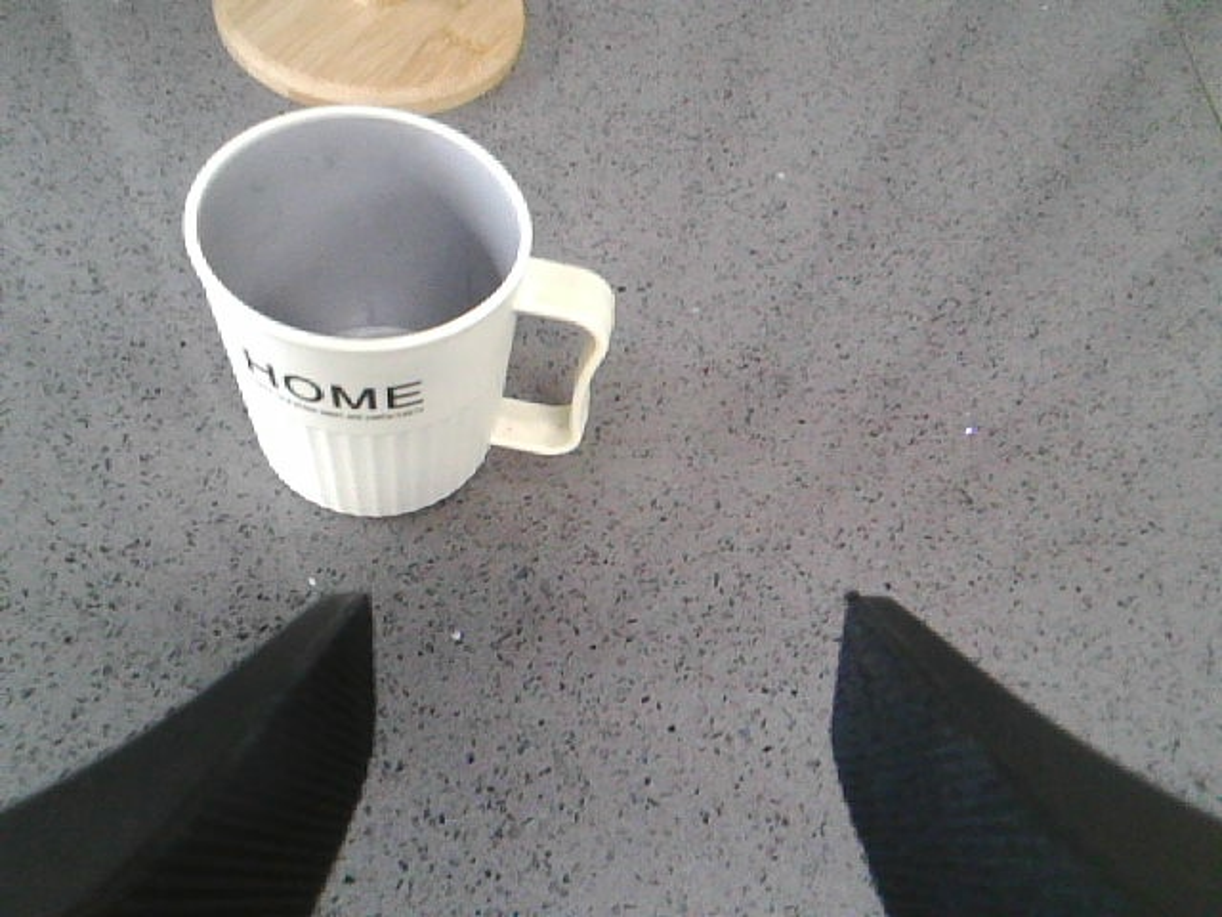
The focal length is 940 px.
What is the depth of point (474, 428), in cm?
27.9
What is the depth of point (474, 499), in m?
0.307
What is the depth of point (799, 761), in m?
0.278
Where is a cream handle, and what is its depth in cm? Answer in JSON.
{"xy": [558, 291], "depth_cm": 24.9}
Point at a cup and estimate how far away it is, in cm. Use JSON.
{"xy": [358, 237], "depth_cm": 29.8}
